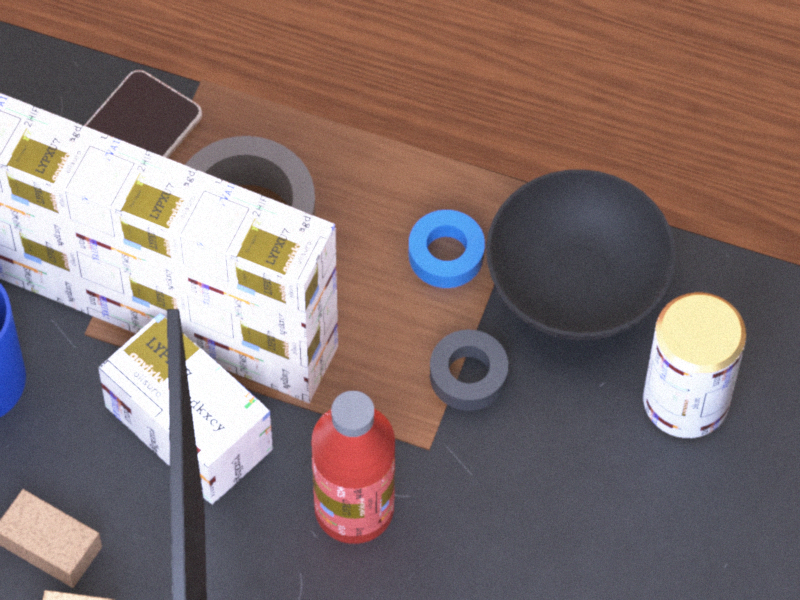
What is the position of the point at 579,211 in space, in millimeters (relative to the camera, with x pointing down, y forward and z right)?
(-70, 2365, 141)

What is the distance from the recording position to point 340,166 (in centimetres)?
240.0

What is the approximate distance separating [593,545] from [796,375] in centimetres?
21.4

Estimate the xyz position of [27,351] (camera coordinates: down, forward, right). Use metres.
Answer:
(0.040, 2.325, -0.288)

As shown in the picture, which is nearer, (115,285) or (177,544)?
(177,544)

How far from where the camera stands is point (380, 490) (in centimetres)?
218.4

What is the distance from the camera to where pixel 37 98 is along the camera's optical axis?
2429 mm

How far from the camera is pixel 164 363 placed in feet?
7.348

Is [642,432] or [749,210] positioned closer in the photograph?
[642,432]

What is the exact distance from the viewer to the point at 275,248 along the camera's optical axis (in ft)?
7.024

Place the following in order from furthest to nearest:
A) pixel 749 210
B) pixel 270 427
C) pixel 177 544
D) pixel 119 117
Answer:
pixel 749 210, pixel 119 117, pixel 270 427, pixel 177 544

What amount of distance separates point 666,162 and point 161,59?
56.9 centimetres

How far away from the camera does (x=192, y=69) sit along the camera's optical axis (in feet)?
10.924

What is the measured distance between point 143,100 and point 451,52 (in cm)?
96.9

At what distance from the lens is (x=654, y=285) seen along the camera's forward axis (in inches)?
91.58

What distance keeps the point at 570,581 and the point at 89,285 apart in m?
0.427

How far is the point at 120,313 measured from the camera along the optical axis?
2.310m

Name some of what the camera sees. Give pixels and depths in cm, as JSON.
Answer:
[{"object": "bowl", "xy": [580, 254], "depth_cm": 236.1}, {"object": "can", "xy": [694, 364], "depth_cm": 218.9}]
